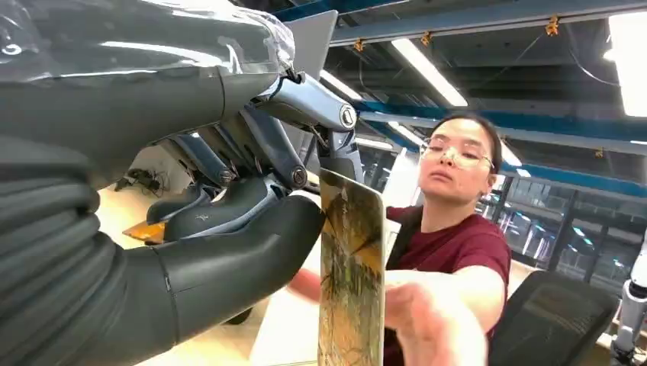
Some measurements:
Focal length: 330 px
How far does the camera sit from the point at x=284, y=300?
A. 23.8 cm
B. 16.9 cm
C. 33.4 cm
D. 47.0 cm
D
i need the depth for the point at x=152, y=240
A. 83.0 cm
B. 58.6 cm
A
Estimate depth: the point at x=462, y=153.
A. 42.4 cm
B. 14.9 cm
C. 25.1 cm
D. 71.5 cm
D
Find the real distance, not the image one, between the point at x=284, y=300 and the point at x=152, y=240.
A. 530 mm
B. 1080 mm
A
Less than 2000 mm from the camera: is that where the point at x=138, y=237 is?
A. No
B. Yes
B
